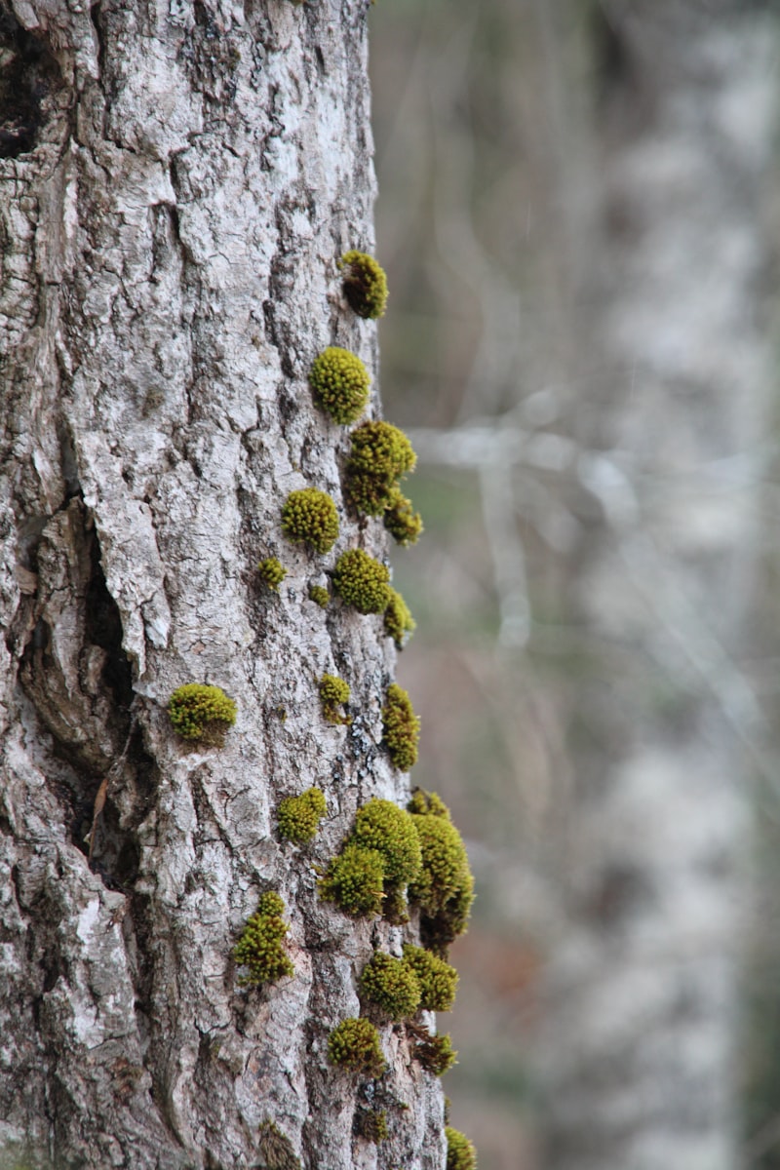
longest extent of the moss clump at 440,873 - 5.3 cm
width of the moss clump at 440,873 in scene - 2.0 cm
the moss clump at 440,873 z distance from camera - 37.1 cm
